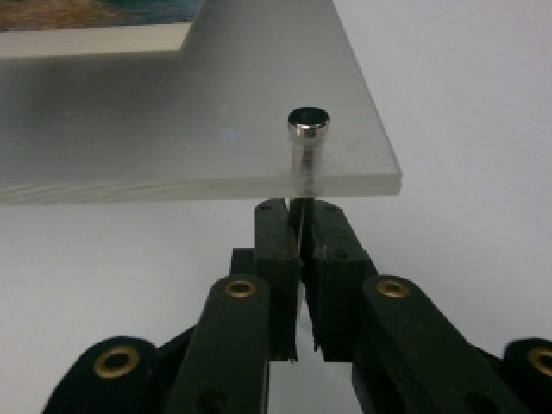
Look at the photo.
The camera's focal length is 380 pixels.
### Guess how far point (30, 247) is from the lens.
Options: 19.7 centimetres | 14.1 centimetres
14.1 centimetres

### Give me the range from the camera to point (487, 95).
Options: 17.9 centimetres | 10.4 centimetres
17.9 centimetres

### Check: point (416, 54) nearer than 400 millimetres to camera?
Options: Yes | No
Yes

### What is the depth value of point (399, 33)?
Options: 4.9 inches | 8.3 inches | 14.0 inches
8.3 inches

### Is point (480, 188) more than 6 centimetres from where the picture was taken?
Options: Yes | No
Yes

